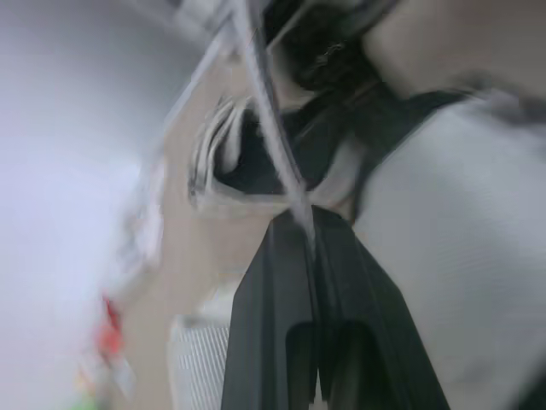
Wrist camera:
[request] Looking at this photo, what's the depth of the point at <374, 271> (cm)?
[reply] About 6.5 centimeters.
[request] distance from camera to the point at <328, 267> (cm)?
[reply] About 6.7 centimeters.
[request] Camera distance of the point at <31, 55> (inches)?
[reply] About 31.3 inches.
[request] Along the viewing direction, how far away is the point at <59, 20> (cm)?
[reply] About 80.1 centimeters.
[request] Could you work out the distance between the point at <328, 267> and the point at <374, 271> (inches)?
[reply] About 0.3 inches.
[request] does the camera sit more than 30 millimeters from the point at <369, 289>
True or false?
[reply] True.
